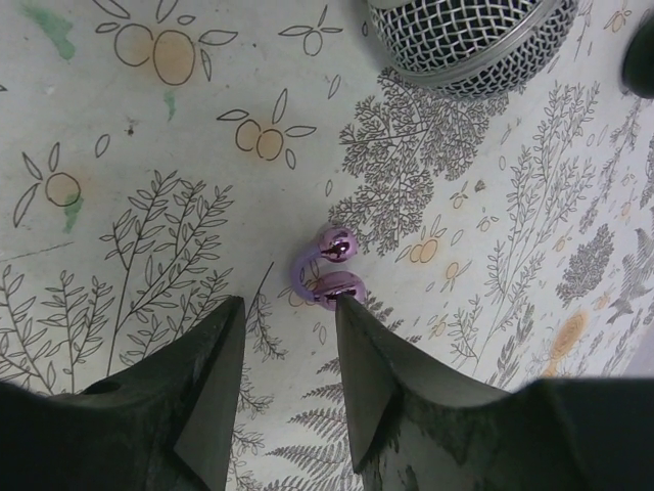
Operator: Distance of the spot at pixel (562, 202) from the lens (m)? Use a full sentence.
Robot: Looking through the camera, the spot at pixel (562, 202) is about 0.252 meters away.
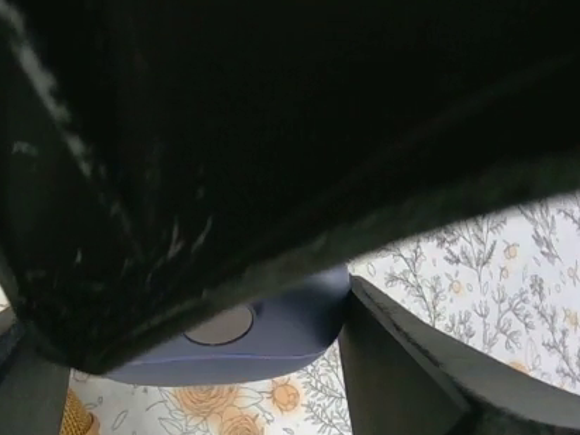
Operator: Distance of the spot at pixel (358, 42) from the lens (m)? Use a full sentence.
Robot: Looking through the camera, the spot at pixel (358, 42) is about 0.045 meters away.
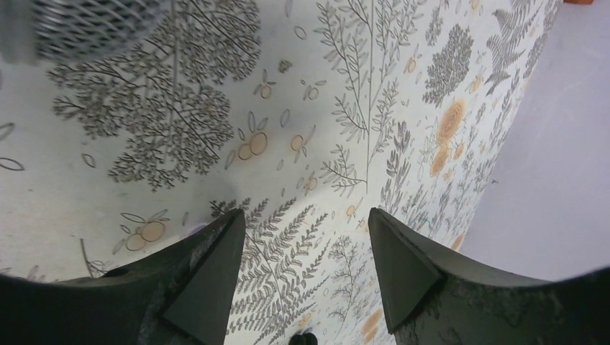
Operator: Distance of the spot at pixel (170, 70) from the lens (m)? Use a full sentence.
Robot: Looking through the camera, the spot at pixel (170, 70) is about 0.108 meters away.
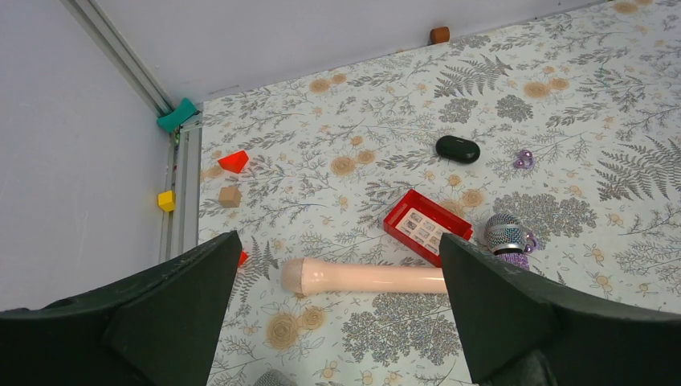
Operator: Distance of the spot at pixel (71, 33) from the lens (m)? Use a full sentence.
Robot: Looking through the camera, the spot at pixel (71, 33) is about 0.491 meters away.
